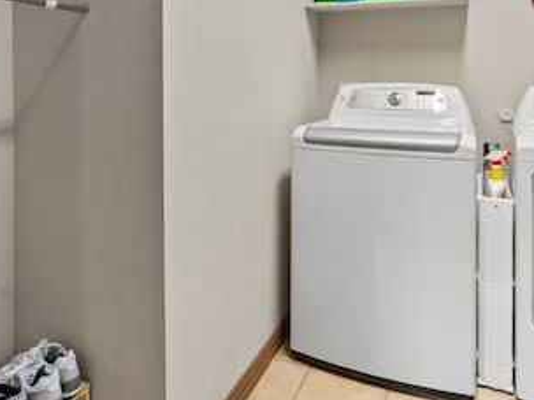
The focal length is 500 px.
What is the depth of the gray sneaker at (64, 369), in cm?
134.3
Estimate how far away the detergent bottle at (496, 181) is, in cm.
188.4
